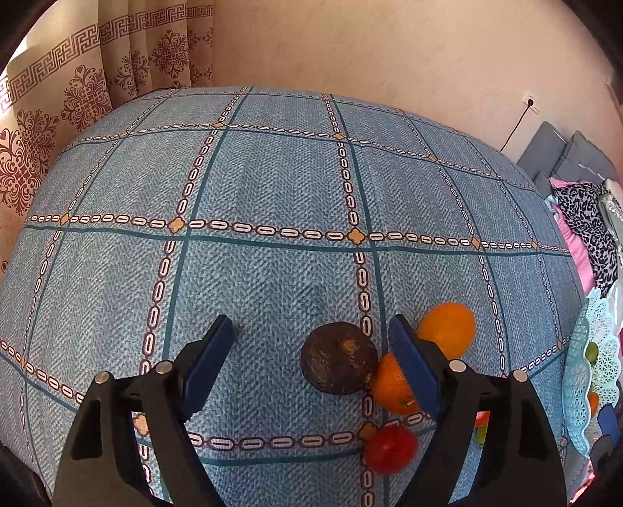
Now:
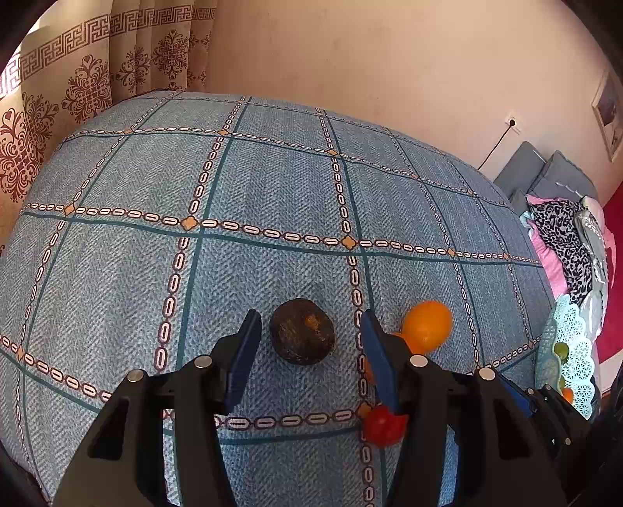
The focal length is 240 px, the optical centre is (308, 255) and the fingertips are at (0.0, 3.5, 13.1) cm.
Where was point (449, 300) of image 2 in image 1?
[474, 300]
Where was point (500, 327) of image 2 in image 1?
[528, 327]
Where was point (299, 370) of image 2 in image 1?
[293, 387]
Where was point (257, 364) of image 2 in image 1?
[244, 381]
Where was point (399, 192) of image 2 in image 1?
[415, 176]
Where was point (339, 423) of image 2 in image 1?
[336, 446]
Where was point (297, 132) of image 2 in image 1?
[299, 118]
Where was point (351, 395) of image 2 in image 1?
[352, 415]
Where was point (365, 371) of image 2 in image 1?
[371, 388]
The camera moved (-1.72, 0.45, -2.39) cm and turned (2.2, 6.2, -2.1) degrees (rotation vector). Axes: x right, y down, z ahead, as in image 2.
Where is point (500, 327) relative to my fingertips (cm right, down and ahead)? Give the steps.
Match in image 1: (528, 327)
Lens distortion: too large to triangulate
Estimated depth ≈ 19.1 cm
Right of the camera ≈ 20.9 cm
Down from the camera ≈ 7.8 cm
Offset = (right, down, depth) − fingertips = (20.9, 7.8, 19.1) − (0.0, 3.5, 13.1) = (20.9, 4.3, 6.0) cm
Between the fingers? no
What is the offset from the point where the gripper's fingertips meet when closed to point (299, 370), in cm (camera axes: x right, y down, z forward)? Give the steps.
Match in image 1: (293, 387)
Lens distortion: large, but it has little effect on this depth
Without the rotation = (293, 387) rotated by (-2.2, -6.2, 2.1) degrees = (261, 400)
Parallax in x = 261 − 299 = -38 px
Pixels from centre = 261 − 308 = -47 px
Depth = (focal length × move right − pixels from centre × move ahead) / parallax = (240 × (-1.72) − (-47) × (-2.39)) / (-38) = (-412.8 − 112.33) / (-38) = -525.13 / (-38) = 13.8 cm
Right of the camera ≈ -0.6 cm
Down from the camera ≈ 7.1 cm
Offset = (right, down, depth) − fingertips = (-0.6, 7.1, 13.8) − (0.0, 3.5, 13.1) = (-0.6, 3.6, 0.7) cm
Between the fingers? no
